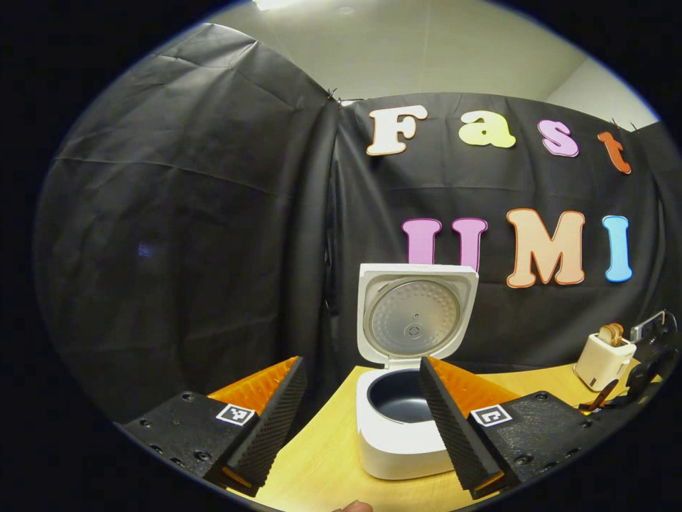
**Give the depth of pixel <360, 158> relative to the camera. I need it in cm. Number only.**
92.0

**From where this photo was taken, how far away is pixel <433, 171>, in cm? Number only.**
76.8

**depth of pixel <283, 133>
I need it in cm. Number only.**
63.1

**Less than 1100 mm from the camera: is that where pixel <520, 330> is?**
yes

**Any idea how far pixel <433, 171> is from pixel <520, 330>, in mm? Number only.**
754

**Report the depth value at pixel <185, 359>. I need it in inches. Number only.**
13.4

